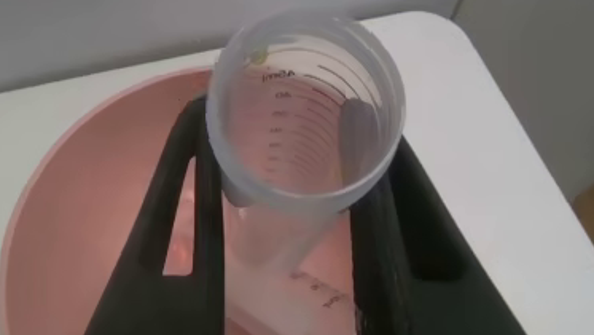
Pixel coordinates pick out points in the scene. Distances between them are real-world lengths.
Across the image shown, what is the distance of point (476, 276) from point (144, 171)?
16.4 centimetres

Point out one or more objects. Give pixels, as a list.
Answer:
- clear tube (300, 109)

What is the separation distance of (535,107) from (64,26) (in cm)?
44.8

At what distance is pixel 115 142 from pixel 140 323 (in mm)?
140

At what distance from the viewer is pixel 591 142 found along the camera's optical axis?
26.35 inches

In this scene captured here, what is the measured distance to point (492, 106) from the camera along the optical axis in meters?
0.30

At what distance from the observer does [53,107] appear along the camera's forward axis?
0.27 meters

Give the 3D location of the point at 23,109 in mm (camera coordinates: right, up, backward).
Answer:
(-151, 32, -268)

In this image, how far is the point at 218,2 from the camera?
0.27m

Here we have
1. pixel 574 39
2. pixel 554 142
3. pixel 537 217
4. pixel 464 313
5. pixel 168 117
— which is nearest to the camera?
pixel 464 313

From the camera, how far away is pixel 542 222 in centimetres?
26.7

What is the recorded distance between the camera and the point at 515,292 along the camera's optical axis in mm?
249

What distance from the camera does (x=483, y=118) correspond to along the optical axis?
0.29 meters

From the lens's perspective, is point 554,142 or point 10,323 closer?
point 10,323

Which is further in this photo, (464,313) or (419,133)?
(419,133)

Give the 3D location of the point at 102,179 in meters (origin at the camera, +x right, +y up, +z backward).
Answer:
(-0.078, -0.005, -0.201)

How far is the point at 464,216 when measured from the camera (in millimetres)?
264
